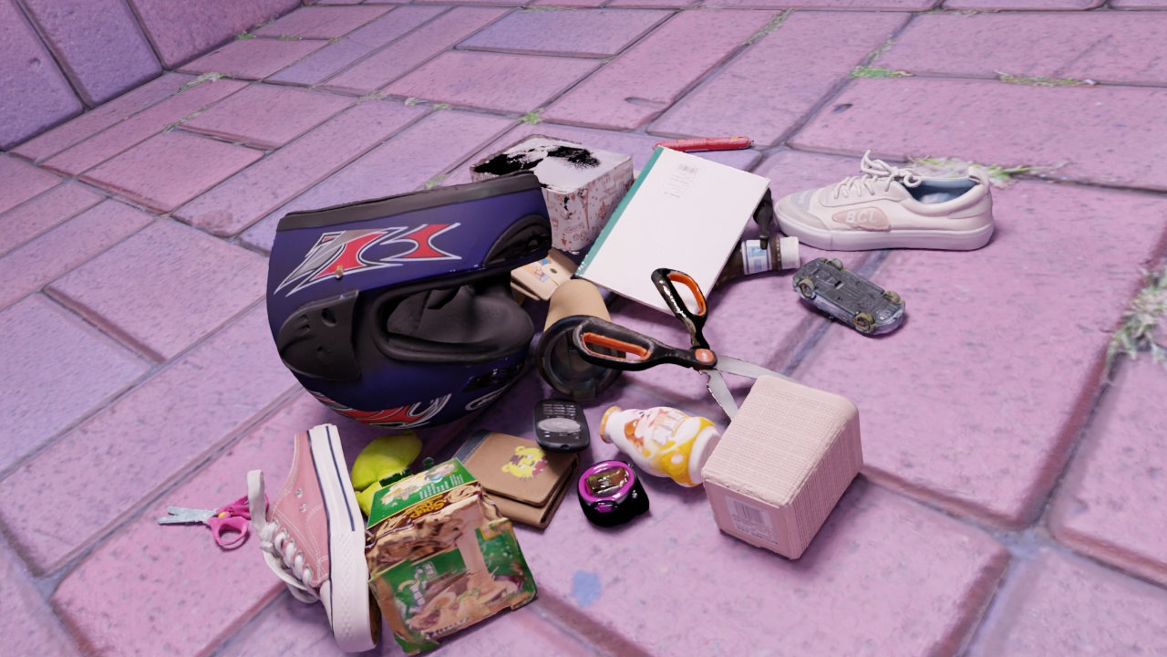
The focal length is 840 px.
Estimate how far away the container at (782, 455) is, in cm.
67.9
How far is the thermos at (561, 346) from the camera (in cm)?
89.2
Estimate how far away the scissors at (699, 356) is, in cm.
80.7
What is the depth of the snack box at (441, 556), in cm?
70.0
